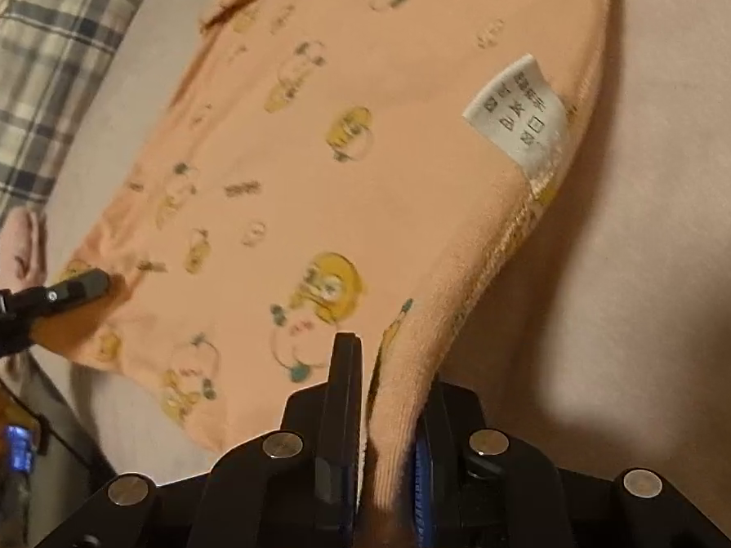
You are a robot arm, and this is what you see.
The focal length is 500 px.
Prompt: How wide is the white woven care label from the gripper's point of view?
Response: about 23 mm

Prompt: Determine whether the white woven care label or the plaid blanket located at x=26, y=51 is closer to the camera.
Response: the white woven care label

Prompt: Estimate the true distance between the plaid blanket and the white woven care label located at x=520, y=117.
Response: about 865 mm

